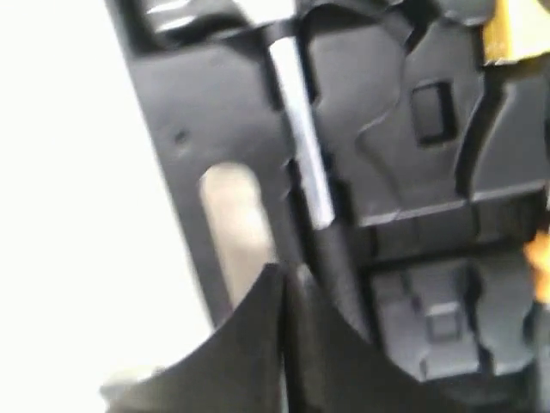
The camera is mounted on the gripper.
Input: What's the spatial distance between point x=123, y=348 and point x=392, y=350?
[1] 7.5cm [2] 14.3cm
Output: 2
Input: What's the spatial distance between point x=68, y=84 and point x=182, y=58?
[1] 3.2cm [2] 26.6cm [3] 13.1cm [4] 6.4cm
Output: 4
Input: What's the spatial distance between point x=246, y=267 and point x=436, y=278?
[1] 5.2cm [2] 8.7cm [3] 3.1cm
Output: 2
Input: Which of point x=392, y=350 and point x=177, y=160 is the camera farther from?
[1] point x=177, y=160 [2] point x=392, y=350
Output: 2
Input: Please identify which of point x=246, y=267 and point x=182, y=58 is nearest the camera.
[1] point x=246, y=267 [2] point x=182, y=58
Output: 2
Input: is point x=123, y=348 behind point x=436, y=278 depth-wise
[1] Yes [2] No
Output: 1
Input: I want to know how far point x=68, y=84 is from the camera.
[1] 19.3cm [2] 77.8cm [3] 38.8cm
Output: 1
